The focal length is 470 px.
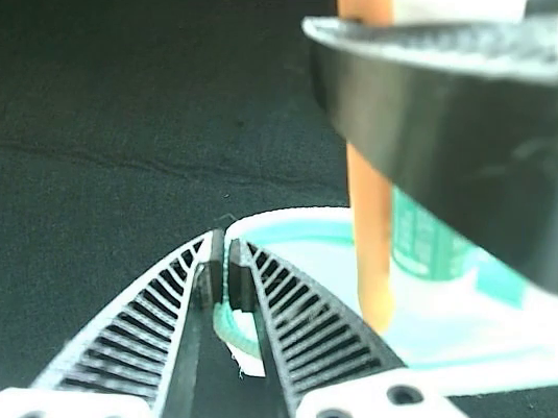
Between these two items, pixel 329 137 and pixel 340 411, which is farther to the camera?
pixel 329 137

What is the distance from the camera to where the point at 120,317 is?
104 millimetres

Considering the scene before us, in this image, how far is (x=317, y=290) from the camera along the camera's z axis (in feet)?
0.355

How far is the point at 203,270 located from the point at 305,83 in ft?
0.958

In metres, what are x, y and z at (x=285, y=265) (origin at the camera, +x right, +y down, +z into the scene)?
(0.002, 0.014, 0.119)

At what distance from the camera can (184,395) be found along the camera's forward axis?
0.323 ft

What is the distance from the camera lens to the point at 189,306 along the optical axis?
4.34 inches

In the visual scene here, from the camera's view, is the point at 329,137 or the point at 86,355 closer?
the point at 86,355

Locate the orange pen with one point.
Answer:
[372, 205]

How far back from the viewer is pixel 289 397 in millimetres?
82

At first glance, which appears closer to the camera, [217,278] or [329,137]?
[217,278]

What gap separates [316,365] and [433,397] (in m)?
0.021

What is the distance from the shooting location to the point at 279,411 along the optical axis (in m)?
0.086

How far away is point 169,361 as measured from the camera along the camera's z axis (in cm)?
9.3

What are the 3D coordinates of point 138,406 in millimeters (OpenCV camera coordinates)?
(-22, 31, 77)

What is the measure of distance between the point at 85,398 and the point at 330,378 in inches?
1.62

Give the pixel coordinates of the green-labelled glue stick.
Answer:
(429, 247)

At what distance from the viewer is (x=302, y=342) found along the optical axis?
0.095 metres

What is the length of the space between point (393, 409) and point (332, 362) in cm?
1.7
